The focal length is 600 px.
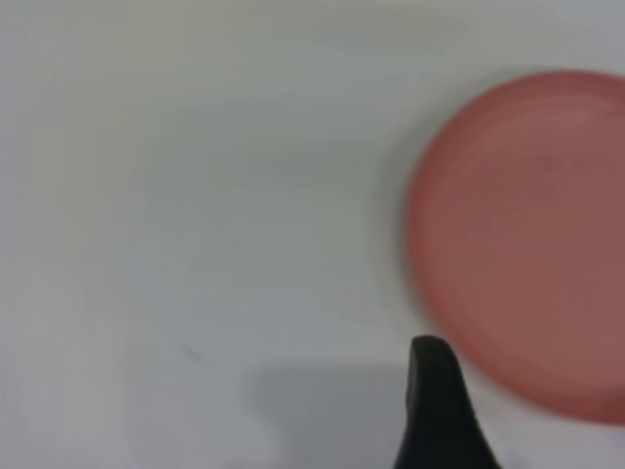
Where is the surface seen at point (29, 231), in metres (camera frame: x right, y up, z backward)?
(-0.178, 0.007, -0.371)

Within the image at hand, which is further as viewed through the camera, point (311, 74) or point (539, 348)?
point (311, 74)

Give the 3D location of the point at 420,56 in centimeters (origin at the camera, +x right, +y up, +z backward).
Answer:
(6.4, 11.8, -38.3)

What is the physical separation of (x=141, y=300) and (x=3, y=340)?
0.084 metres

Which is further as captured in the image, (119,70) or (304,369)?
(119,70)

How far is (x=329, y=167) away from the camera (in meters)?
0.367

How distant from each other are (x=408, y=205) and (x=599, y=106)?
0.419ft

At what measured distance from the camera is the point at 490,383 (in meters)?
0.326

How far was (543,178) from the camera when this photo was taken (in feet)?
1.160

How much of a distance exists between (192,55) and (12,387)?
231mm

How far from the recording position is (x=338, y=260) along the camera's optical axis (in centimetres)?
35.1

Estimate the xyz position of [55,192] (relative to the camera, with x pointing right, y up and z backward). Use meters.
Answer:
(-0.165, 0.030, -0.376)

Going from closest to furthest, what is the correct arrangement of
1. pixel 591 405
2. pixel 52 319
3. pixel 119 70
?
1. pixel 591 405
2. pixel 52 319
3. pixel 119 70

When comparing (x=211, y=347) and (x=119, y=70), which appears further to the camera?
(x=119, y=70)

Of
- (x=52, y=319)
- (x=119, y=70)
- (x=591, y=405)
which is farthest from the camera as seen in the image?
(x=119, y=70)

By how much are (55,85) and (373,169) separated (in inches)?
8.50

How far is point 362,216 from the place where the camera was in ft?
1.172

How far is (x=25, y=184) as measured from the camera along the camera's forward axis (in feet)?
1.244

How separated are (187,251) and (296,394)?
10.6cm

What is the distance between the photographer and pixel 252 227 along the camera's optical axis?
14.20 inches

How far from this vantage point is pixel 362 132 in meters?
0.372

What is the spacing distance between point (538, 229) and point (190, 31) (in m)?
0.254

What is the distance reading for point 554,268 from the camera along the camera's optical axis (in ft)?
1.111
